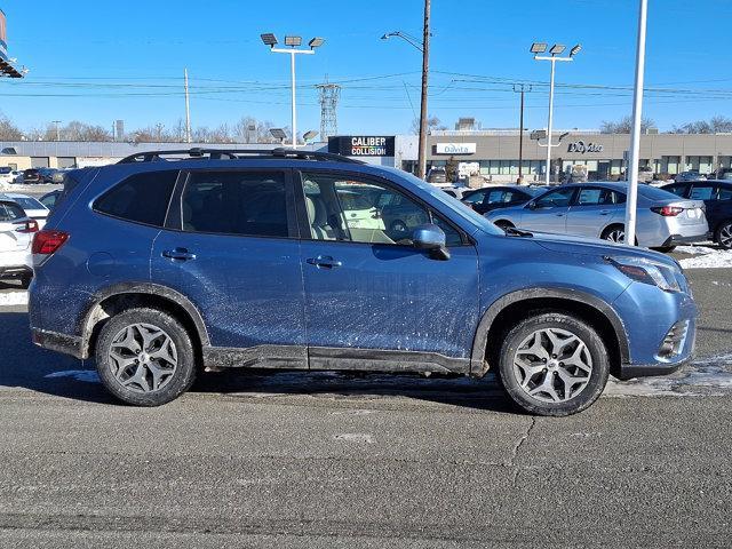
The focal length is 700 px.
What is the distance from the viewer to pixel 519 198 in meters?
18.4

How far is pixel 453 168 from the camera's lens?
63906mm

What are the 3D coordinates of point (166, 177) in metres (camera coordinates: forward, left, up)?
(5.44, 1.55, 0.75)

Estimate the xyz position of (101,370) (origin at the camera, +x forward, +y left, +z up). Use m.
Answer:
(5.36, 2.03, -0.73)

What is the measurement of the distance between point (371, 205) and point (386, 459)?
1.89 meters

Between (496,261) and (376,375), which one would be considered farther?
(376,375)

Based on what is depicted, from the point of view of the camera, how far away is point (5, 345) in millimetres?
7426

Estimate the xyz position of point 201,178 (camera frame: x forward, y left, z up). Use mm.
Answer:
(5387, 1264, 736)

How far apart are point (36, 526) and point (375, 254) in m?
2.69

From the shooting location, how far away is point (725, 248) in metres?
15.6

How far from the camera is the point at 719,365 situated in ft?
21.0

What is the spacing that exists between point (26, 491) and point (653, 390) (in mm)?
4641

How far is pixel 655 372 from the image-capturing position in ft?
16.3

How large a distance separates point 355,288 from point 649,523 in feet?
7.90

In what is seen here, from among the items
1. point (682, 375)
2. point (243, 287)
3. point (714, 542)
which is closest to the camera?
point (714, 542)

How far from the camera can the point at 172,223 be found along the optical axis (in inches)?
209

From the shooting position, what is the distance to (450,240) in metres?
5.05

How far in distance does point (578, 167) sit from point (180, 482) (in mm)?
75261

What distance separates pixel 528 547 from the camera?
3299 mm

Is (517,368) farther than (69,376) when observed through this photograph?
No

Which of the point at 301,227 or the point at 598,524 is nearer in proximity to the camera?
the point at 598,524

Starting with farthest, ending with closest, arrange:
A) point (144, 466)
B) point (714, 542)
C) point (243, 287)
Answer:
point (243, 287) → point (144, 466) → point (714, 542)

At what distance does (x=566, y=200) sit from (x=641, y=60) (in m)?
3.28
